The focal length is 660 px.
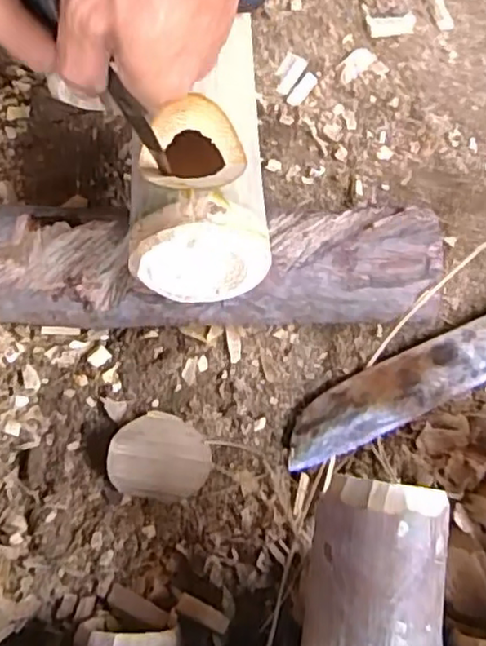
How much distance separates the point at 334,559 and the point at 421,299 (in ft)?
0.568

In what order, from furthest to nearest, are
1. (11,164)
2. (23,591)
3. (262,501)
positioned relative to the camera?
(11,164) → (262,501) → (23,591)

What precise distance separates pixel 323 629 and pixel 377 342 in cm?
19.4

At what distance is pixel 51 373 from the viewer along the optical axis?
1.339 feet

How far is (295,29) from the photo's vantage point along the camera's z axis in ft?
1.617

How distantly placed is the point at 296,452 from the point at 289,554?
6.0cm

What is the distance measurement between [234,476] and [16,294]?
0.172 metres

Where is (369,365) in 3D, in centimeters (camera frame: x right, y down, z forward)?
(7.9, 2.7, 41.5)

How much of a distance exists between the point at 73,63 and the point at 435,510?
243 millimetres

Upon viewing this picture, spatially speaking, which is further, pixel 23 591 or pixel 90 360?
pixel 90 360

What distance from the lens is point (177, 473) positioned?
38.7 cm

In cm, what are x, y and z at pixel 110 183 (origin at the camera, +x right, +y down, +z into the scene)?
(-9.4, -9.9, 46.2)

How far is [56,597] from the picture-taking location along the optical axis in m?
0.356

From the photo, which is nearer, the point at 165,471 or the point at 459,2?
the point at 165,471

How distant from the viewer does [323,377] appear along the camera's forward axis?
0.420 metres

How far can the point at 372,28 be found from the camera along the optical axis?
1.611 feet

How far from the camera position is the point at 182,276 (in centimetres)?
35.4

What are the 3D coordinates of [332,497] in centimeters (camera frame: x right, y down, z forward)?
(3.9, 7.7, 28.9)

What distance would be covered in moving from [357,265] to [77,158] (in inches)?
8.74

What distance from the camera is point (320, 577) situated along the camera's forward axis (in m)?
0.284

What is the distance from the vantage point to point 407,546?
27.3 cm

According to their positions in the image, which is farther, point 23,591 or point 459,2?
point 459,2

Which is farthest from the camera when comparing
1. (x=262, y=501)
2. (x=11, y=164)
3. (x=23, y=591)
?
(x=11, y=164)
